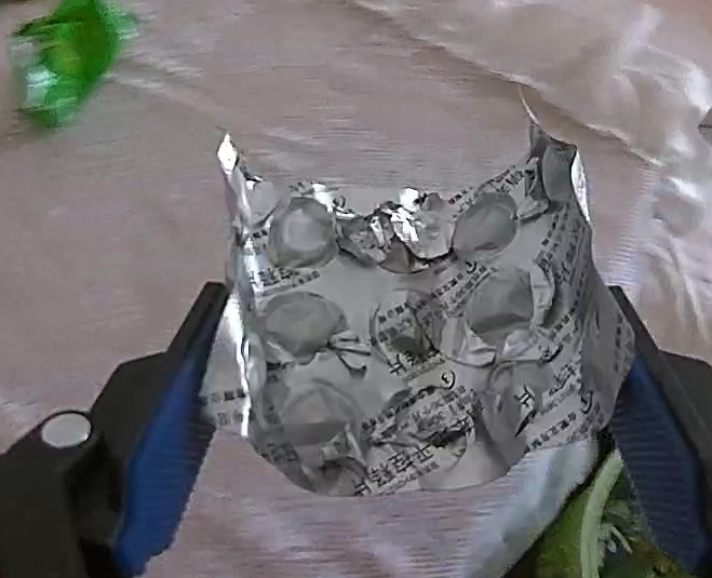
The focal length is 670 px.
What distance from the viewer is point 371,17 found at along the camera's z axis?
35.9 centimetres

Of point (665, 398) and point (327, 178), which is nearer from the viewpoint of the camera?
point (665, 398)

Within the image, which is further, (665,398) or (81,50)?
(81,50)

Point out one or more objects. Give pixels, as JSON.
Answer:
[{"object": "crumpled foil blister pack", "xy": [411, 303]}]

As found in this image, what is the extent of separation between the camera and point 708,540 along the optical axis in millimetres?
66

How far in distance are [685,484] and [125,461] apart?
6.9 centimetres

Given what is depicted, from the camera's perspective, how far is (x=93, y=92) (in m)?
0.332

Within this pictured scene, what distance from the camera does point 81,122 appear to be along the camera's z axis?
0.323m

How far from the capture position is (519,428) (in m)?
0.107

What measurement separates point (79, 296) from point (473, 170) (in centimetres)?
19.3

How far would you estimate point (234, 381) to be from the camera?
106mm

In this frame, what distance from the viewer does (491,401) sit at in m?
0.110

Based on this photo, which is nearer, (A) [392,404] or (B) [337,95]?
(A) [392,404]

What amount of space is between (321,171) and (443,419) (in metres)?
0.216

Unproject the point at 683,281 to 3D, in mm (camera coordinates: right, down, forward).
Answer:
(346, 4, 652)

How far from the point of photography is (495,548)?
533 mm

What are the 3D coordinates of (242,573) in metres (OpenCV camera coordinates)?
(-0.043, 0.107, 0.230)

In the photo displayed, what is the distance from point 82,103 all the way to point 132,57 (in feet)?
0.135
